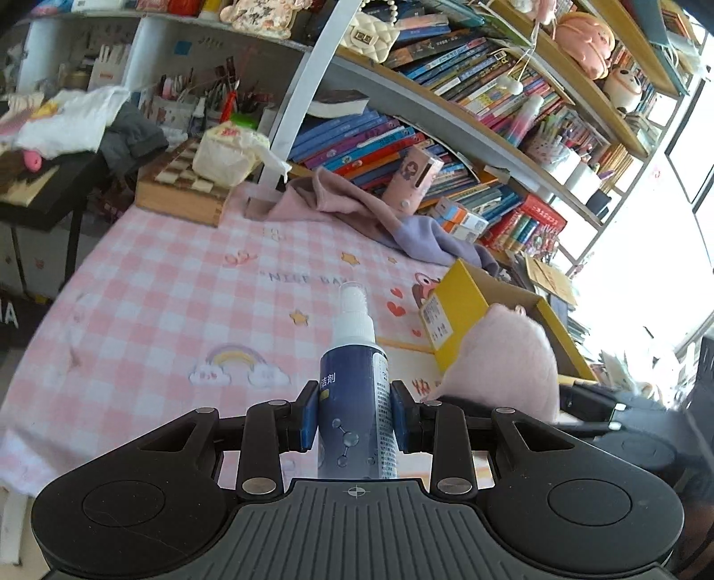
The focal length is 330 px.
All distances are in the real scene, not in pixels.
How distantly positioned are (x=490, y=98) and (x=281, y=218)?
22.62 inches

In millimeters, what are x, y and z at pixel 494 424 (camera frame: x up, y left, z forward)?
(-34, -40, 89)

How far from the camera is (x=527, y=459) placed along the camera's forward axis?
0.211 feet

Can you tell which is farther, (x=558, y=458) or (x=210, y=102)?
(x=210, y=102)

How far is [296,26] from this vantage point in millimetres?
473

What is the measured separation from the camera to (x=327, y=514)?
0.172 feet

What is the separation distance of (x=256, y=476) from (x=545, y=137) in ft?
3.013

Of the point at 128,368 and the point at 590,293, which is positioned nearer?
the point at 128,368

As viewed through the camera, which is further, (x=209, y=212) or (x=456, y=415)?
(x=209, y=212)

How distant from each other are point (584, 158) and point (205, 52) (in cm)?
105.3

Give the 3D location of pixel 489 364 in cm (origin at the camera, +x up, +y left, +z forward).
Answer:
(-3.2, -7.5, 17.9)

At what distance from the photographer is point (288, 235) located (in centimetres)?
54.8

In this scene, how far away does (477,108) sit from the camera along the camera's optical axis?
0.658m

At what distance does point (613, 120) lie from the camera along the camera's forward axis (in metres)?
0.626

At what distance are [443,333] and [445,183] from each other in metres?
0.473

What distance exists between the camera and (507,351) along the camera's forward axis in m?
0.181

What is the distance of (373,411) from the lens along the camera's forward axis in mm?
117
